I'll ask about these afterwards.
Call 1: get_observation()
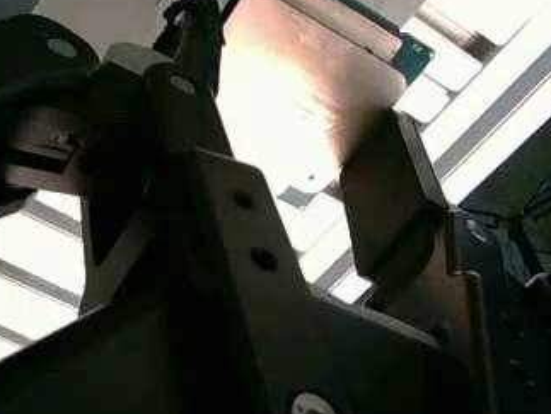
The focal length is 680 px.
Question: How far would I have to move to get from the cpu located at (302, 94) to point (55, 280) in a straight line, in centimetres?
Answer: Roughly 20.0 cm in a straight line.

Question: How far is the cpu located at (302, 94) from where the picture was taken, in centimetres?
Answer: Roughly 15.0 cm from the viewpoint.

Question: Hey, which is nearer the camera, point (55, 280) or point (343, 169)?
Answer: Point (343, 169), it seems.

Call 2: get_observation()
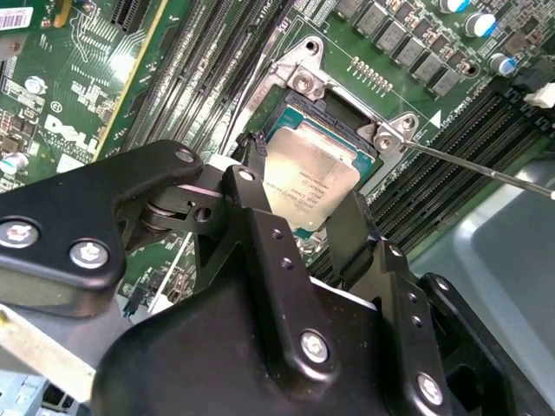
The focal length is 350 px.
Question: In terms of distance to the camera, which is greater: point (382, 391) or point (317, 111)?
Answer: Point (317, 111) is farther.

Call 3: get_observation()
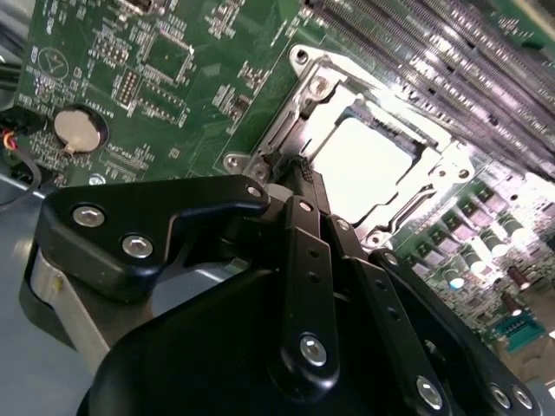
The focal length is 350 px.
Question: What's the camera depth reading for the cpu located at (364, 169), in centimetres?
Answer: Its depth is about 15.6 cm.

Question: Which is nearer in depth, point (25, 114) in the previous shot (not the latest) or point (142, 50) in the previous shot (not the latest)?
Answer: Point (142, 50) in the previous shot (not the latest) is in front.

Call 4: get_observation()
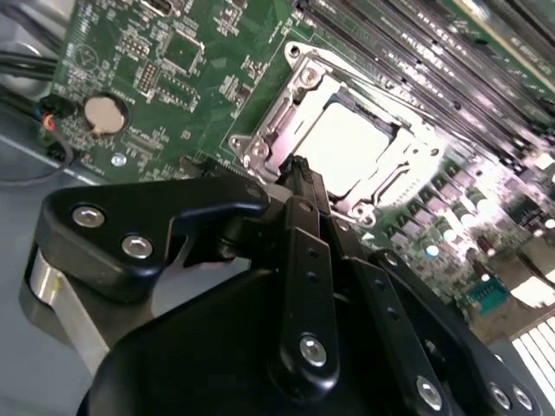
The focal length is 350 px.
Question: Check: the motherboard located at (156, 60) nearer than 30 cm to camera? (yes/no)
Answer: Yes.

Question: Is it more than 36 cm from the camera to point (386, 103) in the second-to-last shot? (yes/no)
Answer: No.

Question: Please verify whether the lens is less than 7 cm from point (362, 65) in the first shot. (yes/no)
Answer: No.

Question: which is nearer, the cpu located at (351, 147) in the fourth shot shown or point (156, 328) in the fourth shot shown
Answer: Should be point (156, 328) in the fourth shot shown.

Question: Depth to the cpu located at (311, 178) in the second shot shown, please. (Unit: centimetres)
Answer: 15.3 cm, roughly.

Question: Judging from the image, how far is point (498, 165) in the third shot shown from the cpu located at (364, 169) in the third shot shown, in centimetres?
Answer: 6.6 cm or so.

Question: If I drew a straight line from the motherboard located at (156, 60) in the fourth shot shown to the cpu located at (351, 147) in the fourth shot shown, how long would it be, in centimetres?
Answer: 10.9 cm or so.

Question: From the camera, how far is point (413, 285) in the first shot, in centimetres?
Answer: It's about 12.3 cm away.

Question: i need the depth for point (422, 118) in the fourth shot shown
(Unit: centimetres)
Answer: That's 18.1 cm.

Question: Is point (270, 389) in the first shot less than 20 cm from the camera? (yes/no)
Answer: Yes.

